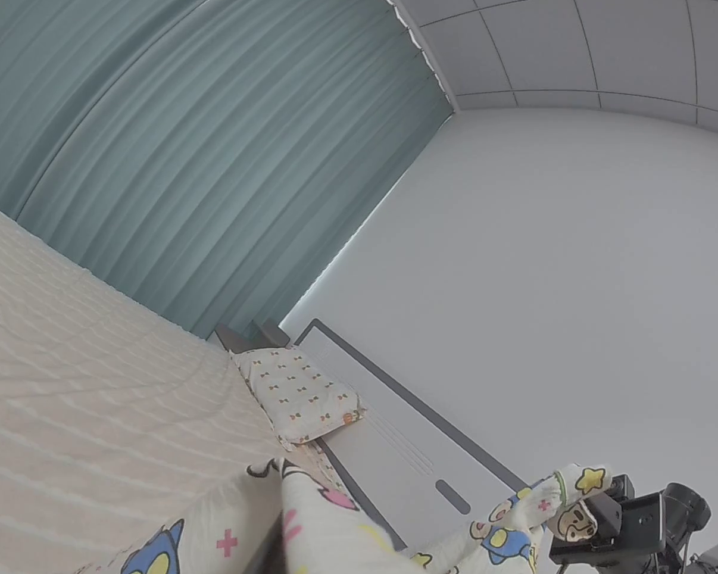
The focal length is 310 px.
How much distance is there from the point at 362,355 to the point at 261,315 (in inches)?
33.54

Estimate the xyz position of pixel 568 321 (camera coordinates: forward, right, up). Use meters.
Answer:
(1.043, 0.786, -0.107)

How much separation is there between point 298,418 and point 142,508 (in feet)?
2.597

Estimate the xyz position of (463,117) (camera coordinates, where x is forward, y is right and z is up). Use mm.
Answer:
(2332, 855, 1373)

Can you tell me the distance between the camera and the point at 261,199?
1753mm

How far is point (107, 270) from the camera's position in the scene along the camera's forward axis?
1321 millimetres

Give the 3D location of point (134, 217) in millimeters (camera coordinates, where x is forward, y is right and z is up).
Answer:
(1351, -1149, 400)

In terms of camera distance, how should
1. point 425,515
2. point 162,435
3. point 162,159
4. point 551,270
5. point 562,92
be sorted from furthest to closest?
point 562,92 → point 162,159 → point 551,270 → point 425,515 → point 162,435

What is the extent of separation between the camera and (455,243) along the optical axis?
5.263ft

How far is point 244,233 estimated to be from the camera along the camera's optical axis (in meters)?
1.755

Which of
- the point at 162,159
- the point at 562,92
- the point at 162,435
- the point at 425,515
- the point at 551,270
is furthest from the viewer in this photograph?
the point at 562,92

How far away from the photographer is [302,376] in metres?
1.412

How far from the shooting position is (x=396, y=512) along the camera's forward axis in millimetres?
924

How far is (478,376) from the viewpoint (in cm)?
111.6

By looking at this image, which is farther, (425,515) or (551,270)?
(551,270)

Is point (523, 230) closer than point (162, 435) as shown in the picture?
No

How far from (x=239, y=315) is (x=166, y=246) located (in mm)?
641

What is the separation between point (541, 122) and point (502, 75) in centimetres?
43.5

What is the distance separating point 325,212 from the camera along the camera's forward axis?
2.030 m

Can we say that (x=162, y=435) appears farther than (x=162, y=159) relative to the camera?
No

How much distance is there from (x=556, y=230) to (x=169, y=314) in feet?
6.784

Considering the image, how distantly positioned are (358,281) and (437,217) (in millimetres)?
599

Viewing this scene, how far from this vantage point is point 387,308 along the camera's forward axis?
159.4 centimetres
